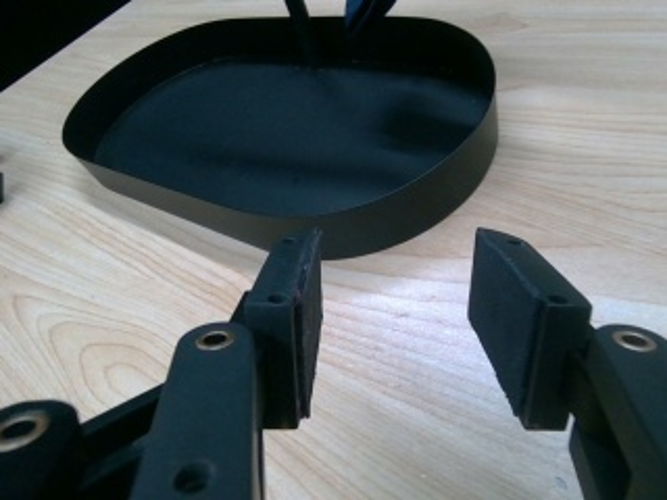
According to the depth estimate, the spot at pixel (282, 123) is 0.281 meters from the camera.
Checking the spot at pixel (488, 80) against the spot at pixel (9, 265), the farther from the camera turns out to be the spot at pixel (9, 265).
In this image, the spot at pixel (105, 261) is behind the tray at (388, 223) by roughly 0.070 meters.
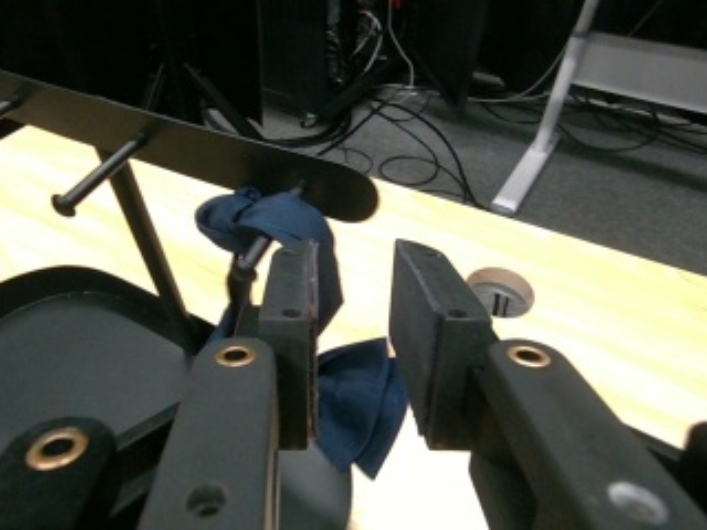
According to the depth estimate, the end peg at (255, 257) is 0.132 meters from the camera.
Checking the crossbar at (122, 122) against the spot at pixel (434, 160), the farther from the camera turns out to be the spot at pixel (434, 160).
